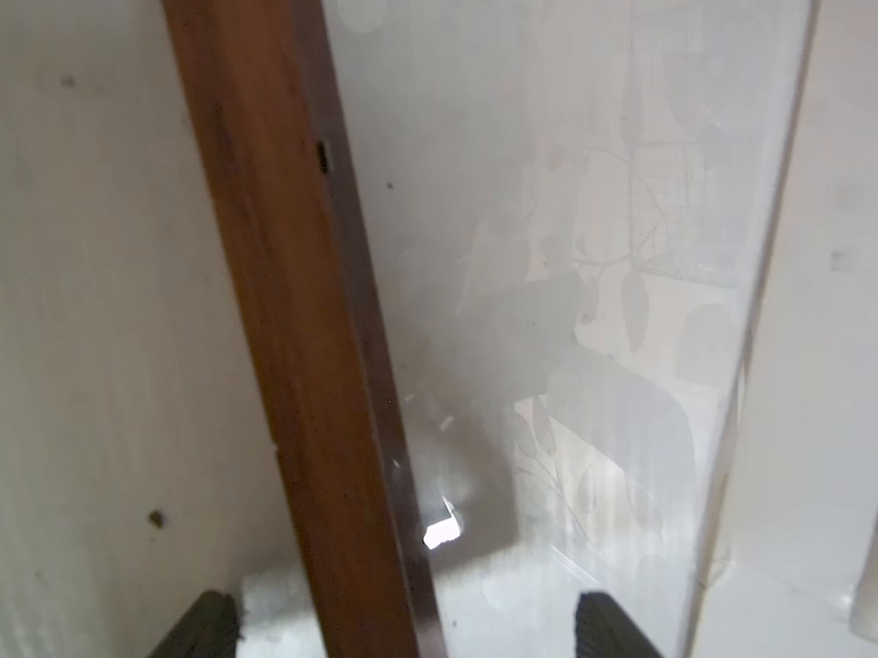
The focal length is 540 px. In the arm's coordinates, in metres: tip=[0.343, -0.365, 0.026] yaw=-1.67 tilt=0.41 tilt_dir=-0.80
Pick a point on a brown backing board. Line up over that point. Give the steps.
Brown backing board: at (369, 549)
Spot straight below the gripper: (403, 627)
Offset right in the picture ~ -0.007 m
Offset up in the picture ~ 0.016 m
Picture right, in the arm's axes = (cos(yaw), sin(yaw)) = (cos(-1.67), sin(-1.67)) = (-0.099, -0.995)
Picture up, in the arm's axes = (-sin(yaw), cos(yaw)) = (0.995, -0.099)
Move = offset right * picture right + offset up * picture up = -0.007 * (-0.099, -0.995) + 0.016 * (0.995, -0.099) = (0.017, 0.005) m
New position = tip + move = (0.343, -0.365) + (0.017, 0.005) = (0.360, -0.360) m
Distance to move = sqrt(0.017**2 + 0.005**2) = 0.018 m
Lined up already (within 0.02 m)? 0.018 < 0.02, so yes
